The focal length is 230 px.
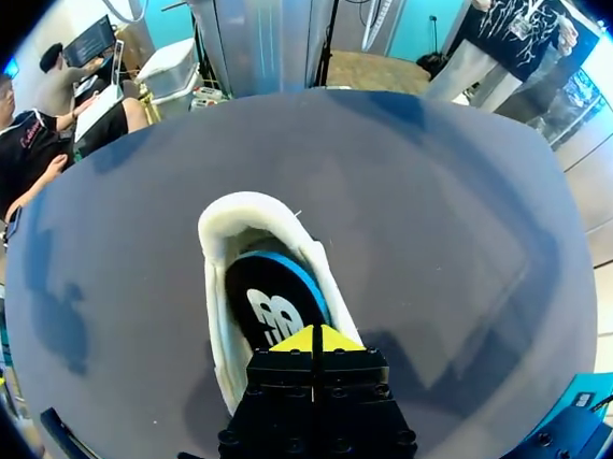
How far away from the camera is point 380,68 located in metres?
1.579

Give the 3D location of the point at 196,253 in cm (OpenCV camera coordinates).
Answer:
(-10.9, 2.2, 20.6)

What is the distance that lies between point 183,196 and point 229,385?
203mm

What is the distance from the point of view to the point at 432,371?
169mm

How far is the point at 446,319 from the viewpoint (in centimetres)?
18.8

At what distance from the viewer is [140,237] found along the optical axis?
0.209 m

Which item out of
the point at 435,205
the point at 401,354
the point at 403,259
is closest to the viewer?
the point at 401,354

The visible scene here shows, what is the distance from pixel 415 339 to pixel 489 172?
0.279 meters

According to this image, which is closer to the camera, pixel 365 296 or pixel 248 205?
pixel 248 205

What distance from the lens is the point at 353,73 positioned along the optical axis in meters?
1.504

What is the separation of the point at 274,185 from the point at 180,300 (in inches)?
5.96

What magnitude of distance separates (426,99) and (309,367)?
1.379 ft

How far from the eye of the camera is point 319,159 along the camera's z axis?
24.7cm

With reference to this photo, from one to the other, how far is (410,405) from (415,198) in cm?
22.5

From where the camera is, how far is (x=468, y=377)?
16.3 centimetres

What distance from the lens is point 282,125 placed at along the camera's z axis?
26.5 cm

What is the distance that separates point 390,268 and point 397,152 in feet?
0.486

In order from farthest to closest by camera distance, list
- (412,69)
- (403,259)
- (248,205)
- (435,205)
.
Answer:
1. (412,69)
2. (435,205)
3. (403,259)
4. (248,205)

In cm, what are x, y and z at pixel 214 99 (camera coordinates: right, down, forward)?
(-41.0, -57.4, 82.6)

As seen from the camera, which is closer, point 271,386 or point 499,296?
point 271,386

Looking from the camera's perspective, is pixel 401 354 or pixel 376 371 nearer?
pixel 376 371

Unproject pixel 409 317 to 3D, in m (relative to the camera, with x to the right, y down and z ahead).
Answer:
(0.097, 0.084, 0.190)

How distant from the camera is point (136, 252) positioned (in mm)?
202
